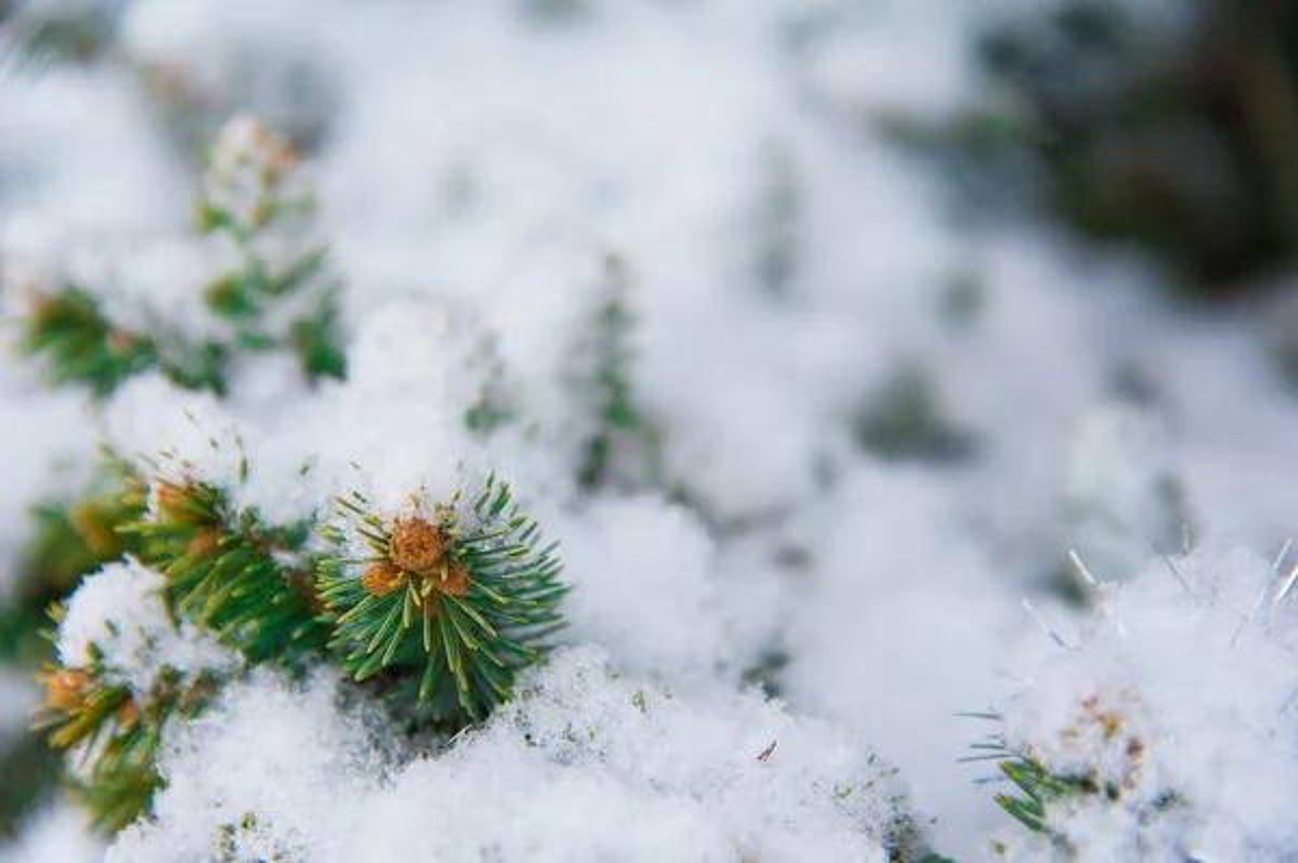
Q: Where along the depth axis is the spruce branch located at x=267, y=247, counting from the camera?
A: 19.8 cm
